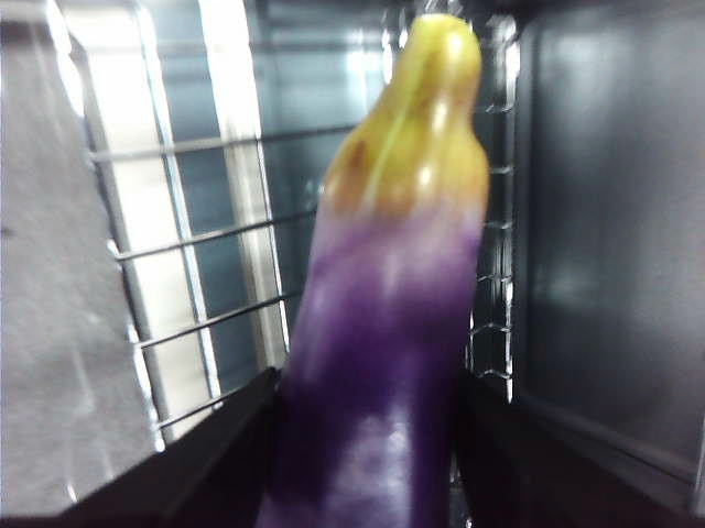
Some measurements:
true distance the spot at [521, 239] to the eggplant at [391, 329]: 191 millimeters
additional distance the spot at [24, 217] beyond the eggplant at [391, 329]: 67 millimeters
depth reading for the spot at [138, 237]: 191 millimeters
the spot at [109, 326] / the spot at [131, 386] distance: 28 millimeters
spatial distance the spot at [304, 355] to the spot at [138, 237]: 119 millimeters
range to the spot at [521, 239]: 270 millimeters
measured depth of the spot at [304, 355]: 103 millimeters
